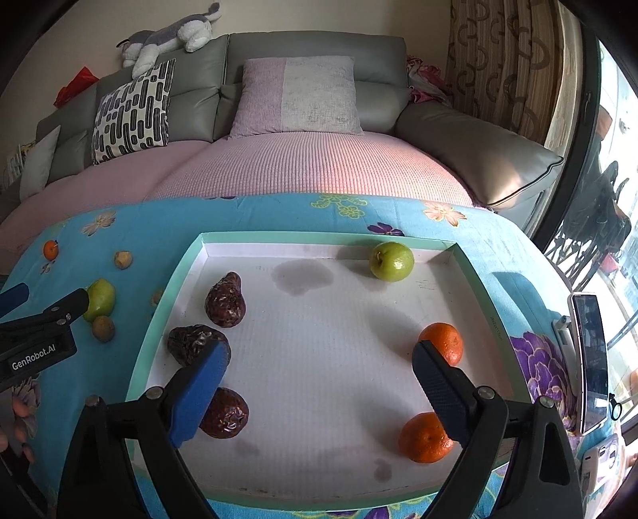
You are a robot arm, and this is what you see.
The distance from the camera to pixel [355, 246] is 25.5 cm.
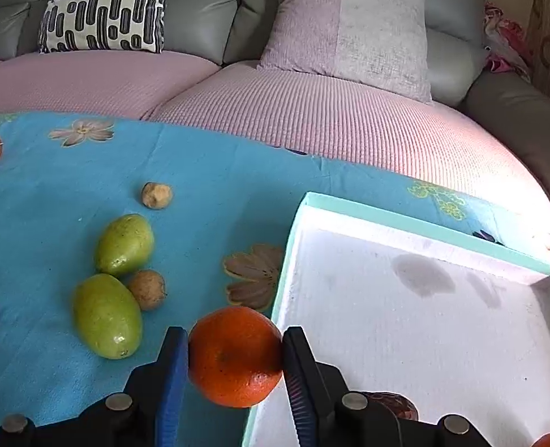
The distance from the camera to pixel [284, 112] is 50.5 cm.
